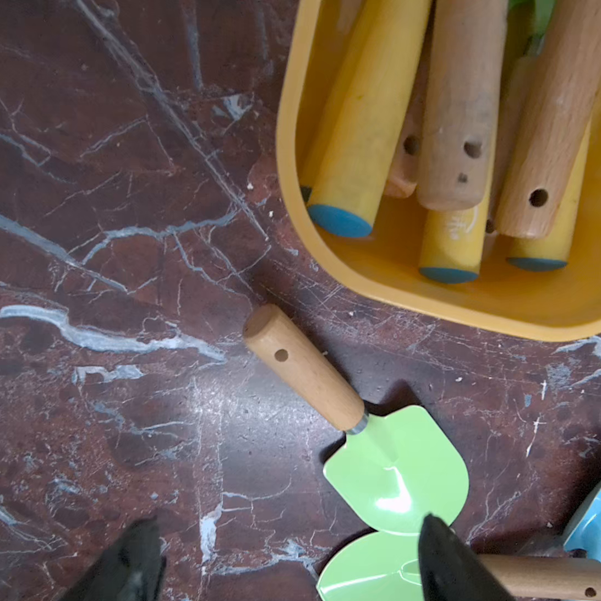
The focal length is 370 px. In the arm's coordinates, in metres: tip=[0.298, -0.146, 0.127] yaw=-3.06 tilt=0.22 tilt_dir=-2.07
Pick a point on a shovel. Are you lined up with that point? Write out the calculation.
Shovel: at (397, 473)
Where the gripper would land: (261, 361)
Gap right in the image ≈ 0.082 m
Gap up in the image ≈ -0.070 m
Image right, in the arm's axes = (cos(yaw), sin(yaw)) = (cos(-3.06), sin(-3.06)) = (-0.997, -0.082)
Image up, in the arm's axes = (-sin(yaw), cos(yaw)) = (0.082, -0.997)
Move = gap right × image right + gap up × image up = 0.082 × (-0.997, -0.082) + (-0.070) × (0.082, -0.997) = (-0.087, 0.063) m
Target = tip + move = (0.298, -0.146) + (-0.087, 0.063) = (0.211, -0.083) m
Length of the move = √((-0.087)² + 0.063²) = 0.107 m
Lined up (within 0.02 m)? 0.107 ≥ 0.02, so no
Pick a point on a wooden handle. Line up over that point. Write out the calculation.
Wooden handle: at (276, 339)
Where the gripper would land: (261, 361)
Gap right in the image ≈ 0.005 m
Gap up in the image ≈ 0.024 m
Image right, in the arm's axes = (cos(yaw), sin(yaw)) = (cos(-3.06), sin(-3.06)) = (-0.997, -0.082)
Image up, in the arm's axes = (-sin(yaw), cos(yaw)) = (0.082, -0.997)
Move = gap right × image right + gap up × image up = 0.005 × (-0.997, -0.082) + 0.024 × (0.082, -0.997) = (-0.003, -0.024) m
Target = tip + move = (0.298, -0.146) + (-0.003, -0.024) = (0.295, -0.170) m
Length of the move = √((-0.003)² + (-0.024)²) = 0.024 m
Lined up to begin with (within 0.02 m)? 0.024 ≥ 0.02, so no
